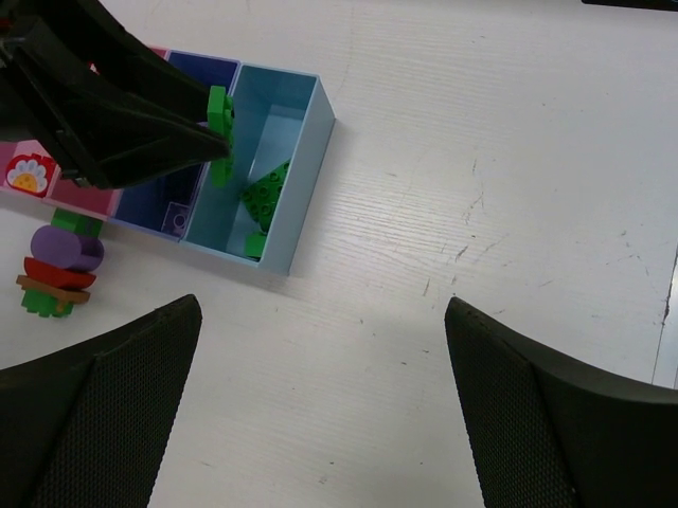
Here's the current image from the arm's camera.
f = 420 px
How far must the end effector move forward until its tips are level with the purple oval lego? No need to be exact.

19 cm more.

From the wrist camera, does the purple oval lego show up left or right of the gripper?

Left!

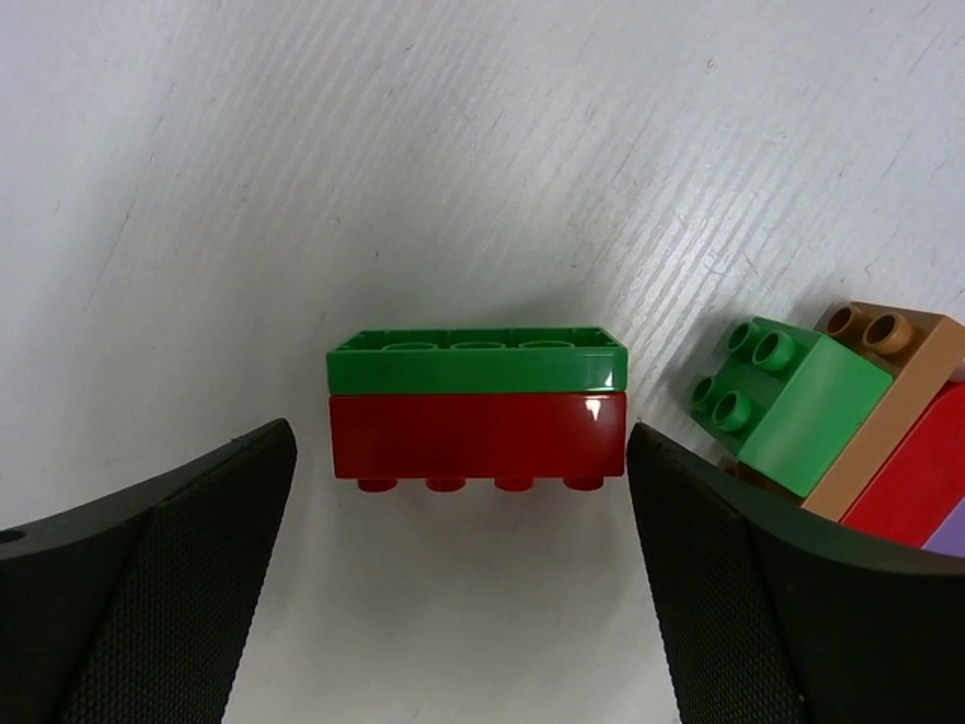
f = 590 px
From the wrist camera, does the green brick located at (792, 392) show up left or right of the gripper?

Right!

